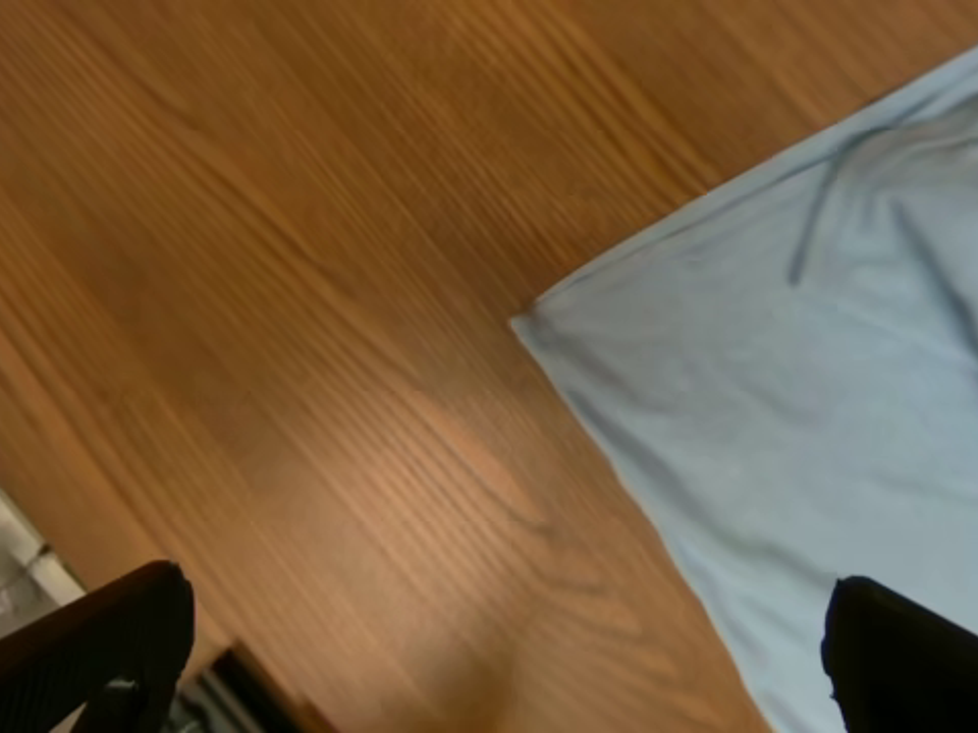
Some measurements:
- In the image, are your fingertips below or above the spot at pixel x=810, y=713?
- Above.
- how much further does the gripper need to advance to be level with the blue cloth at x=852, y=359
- Around 0.181 meters.
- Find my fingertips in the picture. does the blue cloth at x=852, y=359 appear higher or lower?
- Higher.
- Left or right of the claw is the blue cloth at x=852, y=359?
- Right.
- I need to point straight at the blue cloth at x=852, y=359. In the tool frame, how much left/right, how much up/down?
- Right: 0.143 meters, down: 0.047 meters.
